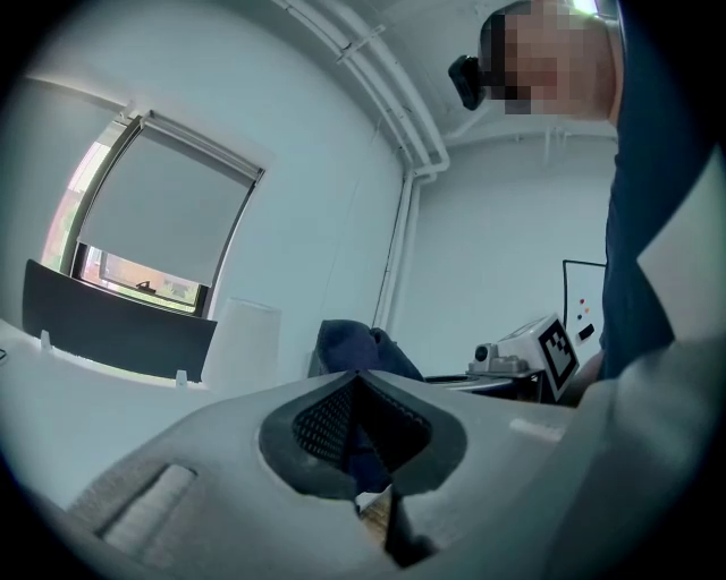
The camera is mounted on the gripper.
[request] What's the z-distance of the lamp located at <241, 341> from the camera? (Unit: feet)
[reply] 0.9
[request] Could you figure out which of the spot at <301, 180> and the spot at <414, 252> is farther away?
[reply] spot at <414, 252>
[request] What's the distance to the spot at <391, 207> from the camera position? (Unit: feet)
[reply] 4.7
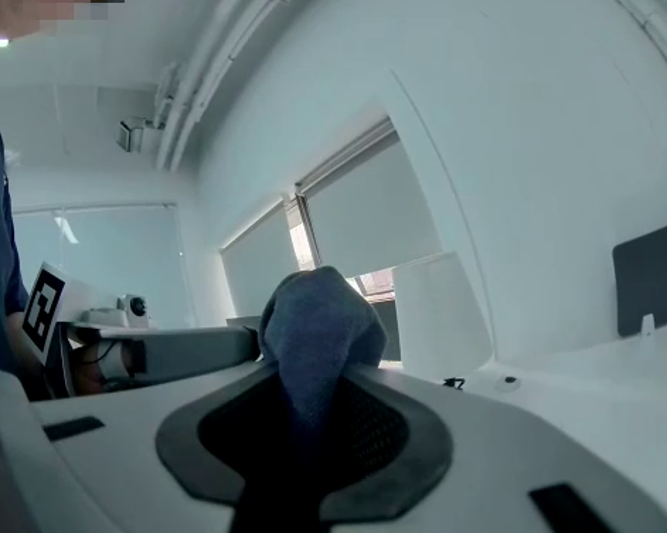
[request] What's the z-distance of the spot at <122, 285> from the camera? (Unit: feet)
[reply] 5.0
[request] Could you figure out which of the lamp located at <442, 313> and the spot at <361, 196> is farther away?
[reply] spot at <361, 196>
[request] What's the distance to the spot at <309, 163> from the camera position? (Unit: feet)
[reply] 3.6
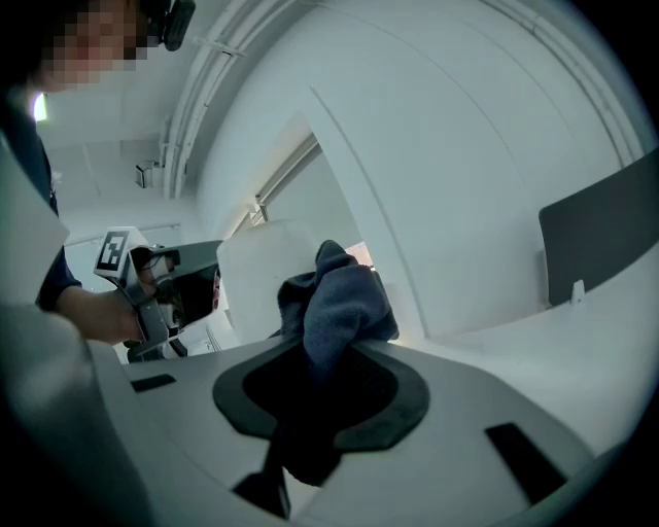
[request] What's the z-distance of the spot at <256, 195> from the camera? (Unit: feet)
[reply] 3.5
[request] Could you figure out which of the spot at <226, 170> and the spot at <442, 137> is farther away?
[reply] spot at <226, 170>
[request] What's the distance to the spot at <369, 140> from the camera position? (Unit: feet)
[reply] 1.4
